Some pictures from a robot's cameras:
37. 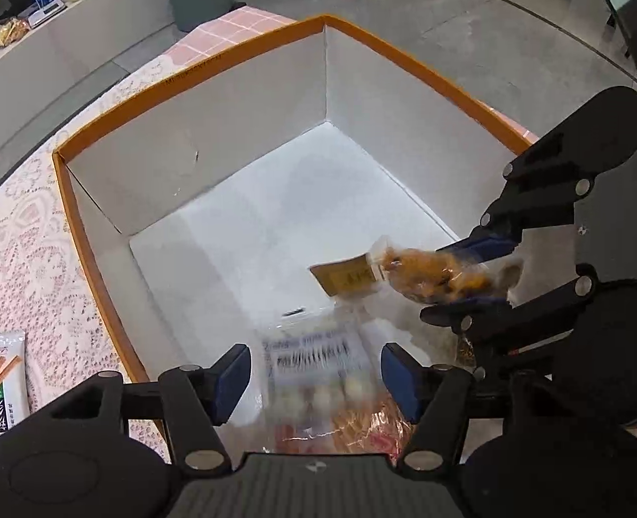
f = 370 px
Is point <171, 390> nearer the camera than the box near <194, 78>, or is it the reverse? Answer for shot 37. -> point <171, 390>
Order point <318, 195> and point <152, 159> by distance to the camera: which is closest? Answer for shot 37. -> point <152, 159>
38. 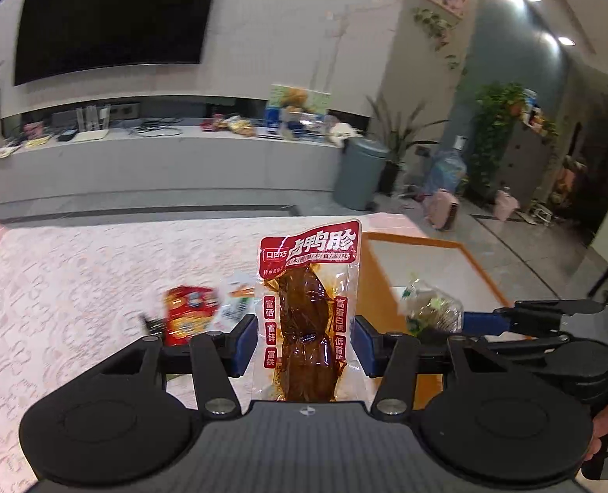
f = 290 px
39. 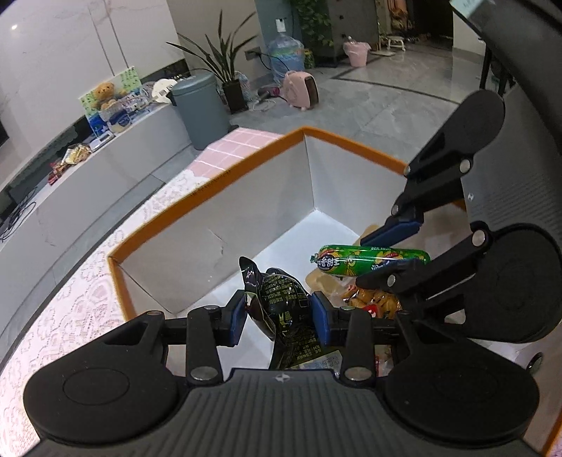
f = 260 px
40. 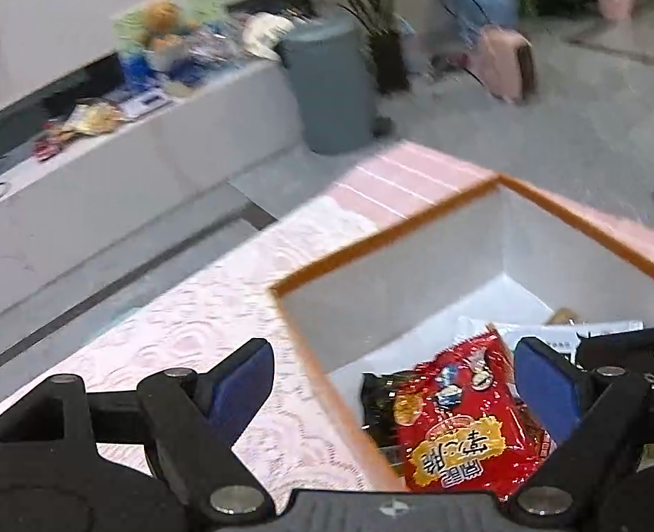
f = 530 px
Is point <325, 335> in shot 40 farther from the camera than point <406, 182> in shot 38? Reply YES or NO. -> NO
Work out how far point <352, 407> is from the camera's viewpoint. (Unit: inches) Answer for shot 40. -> around 15.0 inches
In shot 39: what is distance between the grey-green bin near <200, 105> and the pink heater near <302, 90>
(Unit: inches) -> around 22.7 inches
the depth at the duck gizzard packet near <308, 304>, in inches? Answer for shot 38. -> around 5.4 inches
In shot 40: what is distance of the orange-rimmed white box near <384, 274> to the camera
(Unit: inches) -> around 15.6 inches
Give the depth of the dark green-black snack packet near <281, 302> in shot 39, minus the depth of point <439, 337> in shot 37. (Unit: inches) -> -3.1 inches
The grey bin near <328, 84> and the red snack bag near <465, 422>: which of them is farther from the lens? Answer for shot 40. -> the grey bin
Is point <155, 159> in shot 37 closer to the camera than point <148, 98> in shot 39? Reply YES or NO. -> YES
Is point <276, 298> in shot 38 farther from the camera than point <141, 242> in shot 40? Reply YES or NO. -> NO
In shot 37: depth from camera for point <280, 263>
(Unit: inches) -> around 9.4 inches
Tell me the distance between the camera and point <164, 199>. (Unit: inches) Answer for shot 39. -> around 14.7 inches
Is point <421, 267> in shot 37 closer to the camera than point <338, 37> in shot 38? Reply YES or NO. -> YES
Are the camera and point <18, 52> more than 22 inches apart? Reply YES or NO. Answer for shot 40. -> YES
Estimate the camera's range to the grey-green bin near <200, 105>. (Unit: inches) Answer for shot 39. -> around 45.3 inches
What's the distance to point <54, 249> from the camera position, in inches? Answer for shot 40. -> around 54.9 inches
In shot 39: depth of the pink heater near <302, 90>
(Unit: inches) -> around 51.9 inches
